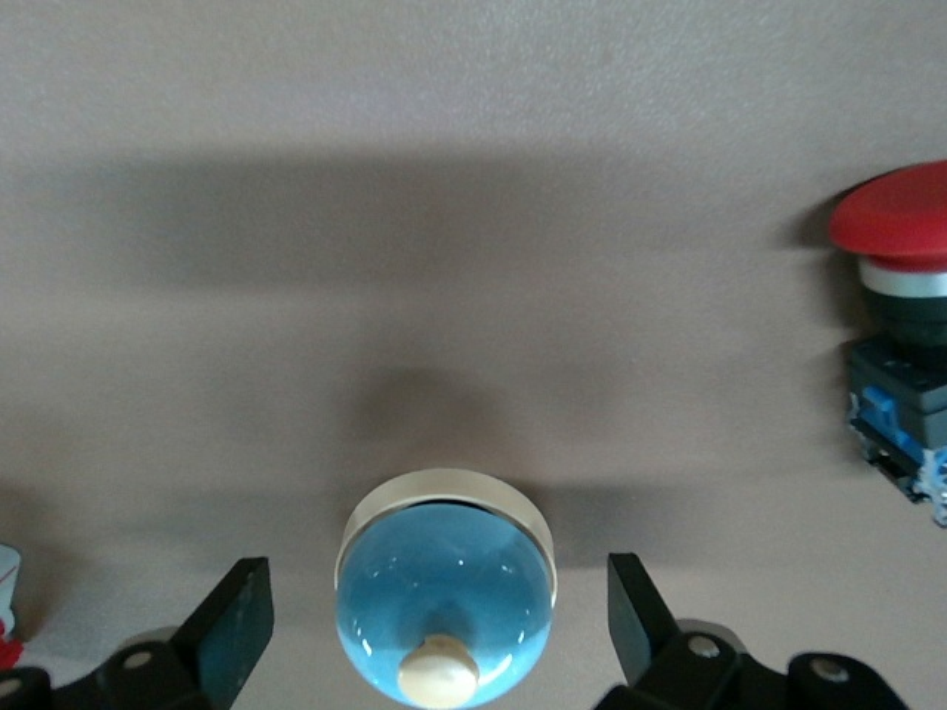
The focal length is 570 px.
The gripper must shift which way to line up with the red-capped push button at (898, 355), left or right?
Right
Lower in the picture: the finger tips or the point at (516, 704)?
The point at (516, 704)
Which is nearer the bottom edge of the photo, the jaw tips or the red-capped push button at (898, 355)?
The jaw tips
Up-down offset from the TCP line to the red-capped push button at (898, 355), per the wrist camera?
Up: 0.064 m
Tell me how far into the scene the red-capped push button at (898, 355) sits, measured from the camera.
Approximately 0.129 m
